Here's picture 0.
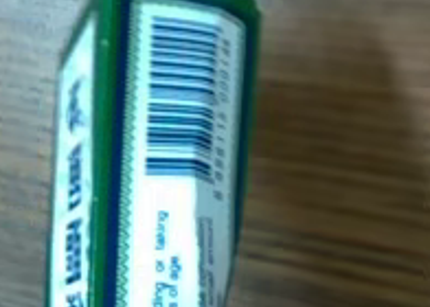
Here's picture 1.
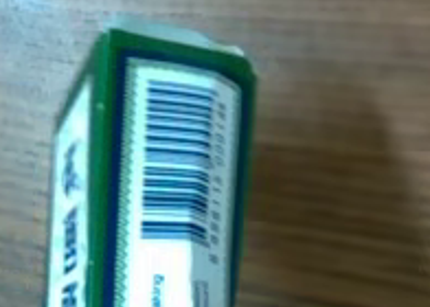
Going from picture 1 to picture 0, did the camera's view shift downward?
yes
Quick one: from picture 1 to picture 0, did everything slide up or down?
up
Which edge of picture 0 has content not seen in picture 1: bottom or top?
bottom
